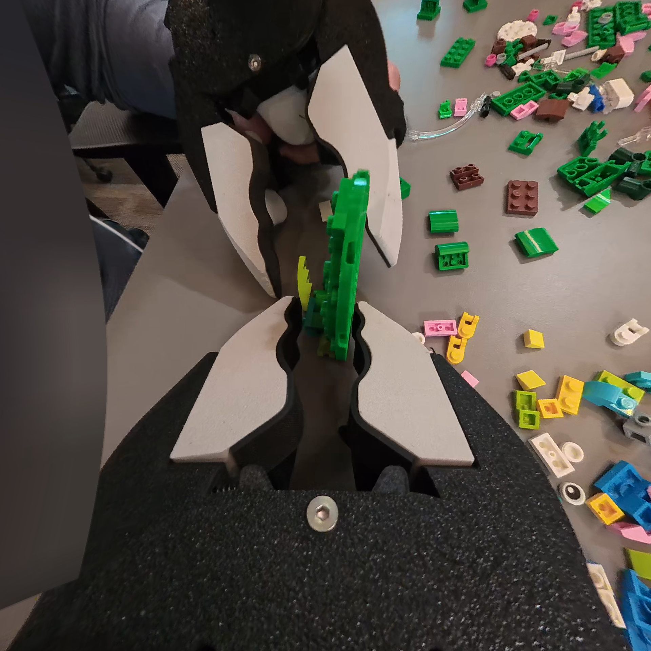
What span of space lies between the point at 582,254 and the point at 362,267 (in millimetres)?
121

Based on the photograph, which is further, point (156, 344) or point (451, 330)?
point (156, 344)

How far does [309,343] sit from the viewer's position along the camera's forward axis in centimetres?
15.8

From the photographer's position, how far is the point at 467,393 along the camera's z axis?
7.9 centimetres

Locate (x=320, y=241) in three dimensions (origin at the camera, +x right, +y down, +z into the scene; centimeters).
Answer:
(-0.3, -5.7, 18.4)

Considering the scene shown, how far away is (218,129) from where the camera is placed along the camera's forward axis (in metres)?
0.14

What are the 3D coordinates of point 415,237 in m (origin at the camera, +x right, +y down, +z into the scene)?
(0.057, -0.056, 0.173)

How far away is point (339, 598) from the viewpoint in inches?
1.58

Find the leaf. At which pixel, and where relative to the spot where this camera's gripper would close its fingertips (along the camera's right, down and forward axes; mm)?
(303, 278), offset (-12, -15, 1)

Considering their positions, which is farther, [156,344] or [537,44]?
[537,44]

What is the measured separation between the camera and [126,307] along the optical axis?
0.620 feet

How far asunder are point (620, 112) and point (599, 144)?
1.34 inches

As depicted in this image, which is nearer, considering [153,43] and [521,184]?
[521,184]

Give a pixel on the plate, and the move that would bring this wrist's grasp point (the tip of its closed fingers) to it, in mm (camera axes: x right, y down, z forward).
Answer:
[347,239], offset (6, -15, -62)

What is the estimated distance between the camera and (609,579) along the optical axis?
0.10m

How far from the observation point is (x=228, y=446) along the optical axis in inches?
2.51

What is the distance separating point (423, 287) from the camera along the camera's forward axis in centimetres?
16.0

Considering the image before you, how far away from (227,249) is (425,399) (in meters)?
0.17

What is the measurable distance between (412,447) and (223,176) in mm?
151
